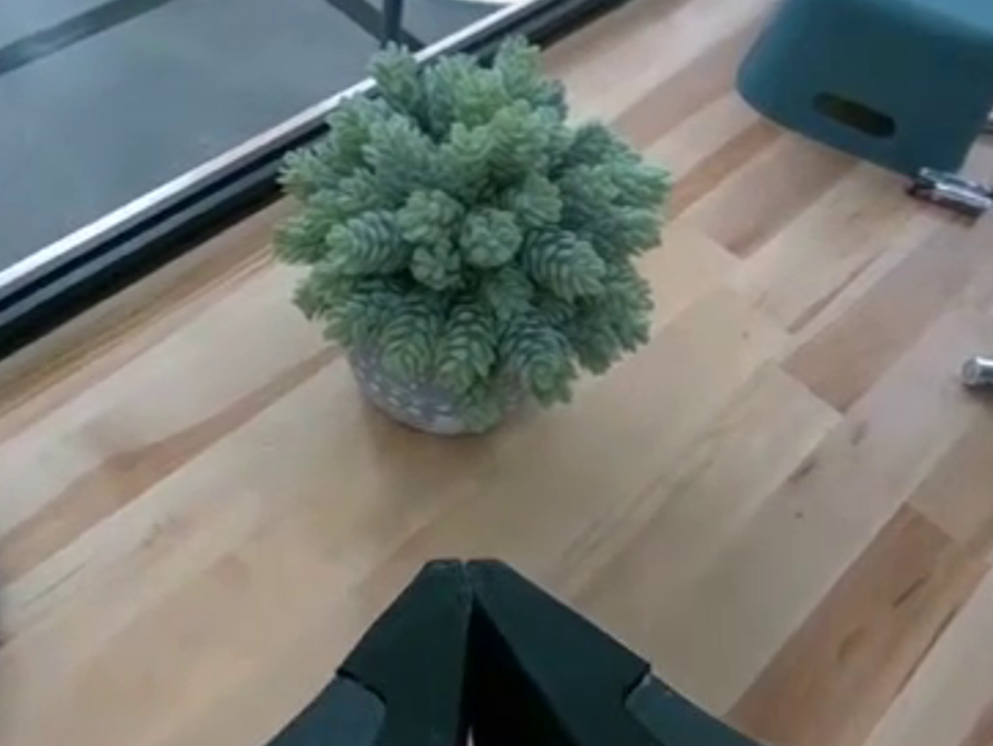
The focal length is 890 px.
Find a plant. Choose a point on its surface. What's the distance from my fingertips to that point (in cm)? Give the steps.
Where the fingertips would meet: pixel (475, 606), depth ≈ 11.0 cm
Plant: pixel (470, 231), depth ≈ 29.2 cm
Forward = object depth - fingertip depth = 29.2 - 11.0 = 18.2 cm
Right of the fingertips ≈ 1.5 cm
Down from the fingertips ≈ -9.1 cm
Distance = sqrt(forward^2 + right^2 + down^2) = sqrt(18.2^2 + 1.5^2 + (-9.1)^2) = 20.4 cm
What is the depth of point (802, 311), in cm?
45.6
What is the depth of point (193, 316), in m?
0.423
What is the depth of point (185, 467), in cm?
38.1
